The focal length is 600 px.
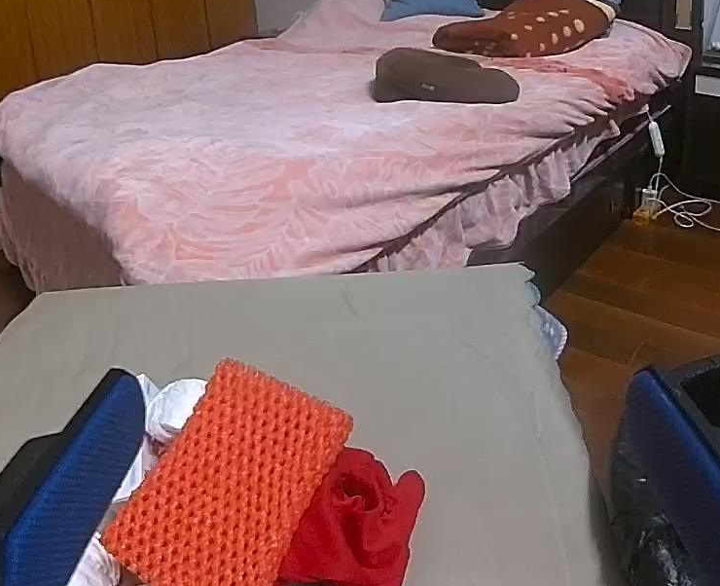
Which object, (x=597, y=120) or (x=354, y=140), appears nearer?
(x=354, y=140)

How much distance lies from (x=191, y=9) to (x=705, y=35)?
2.834m

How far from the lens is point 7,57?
8.335 feet

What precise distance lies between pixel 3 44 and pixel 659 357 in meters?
3.155

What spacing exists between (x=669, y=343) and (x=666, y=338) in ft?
0.057

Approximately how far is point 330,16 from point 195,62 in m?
0.821

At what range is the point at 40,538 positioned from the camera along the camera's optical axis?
7.9cm

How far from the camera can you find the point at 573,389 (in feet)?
3.785

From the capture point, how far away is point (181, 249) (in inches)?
30.52

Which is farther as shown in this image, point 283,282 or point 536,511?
point 283,282

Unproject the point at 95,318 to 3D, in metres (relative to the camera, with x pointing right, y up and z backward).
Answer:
(-0.295, -0.037, -0.626)

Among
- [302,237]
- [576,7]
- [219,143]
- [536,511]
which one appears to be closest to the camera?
[536,511]

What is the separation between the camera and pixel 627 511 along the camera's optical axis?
0.316 m

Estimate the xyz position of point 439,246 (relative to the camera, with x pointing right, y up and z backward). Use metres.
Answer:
(0.141, 0.082, -1.061)

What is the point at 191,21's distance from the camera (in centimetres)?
324.0

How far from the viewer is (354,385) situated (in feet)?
1.648

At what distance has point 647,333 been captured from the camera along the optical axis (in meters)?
1.264

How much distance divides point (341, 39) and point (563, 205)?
1.353 metres

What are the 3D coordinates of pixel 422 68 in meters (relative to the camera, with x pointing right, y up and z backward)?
(0.140, 0.499, -1.266)

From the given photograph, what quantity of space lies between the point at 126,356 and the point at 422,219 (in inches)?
22.23

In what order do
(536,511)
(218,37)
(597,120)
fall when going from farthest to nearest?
1. (218,37)
2. (597,120)
3. (536,511)

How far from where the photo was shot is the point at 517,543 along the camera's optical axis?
34.6 centimetres
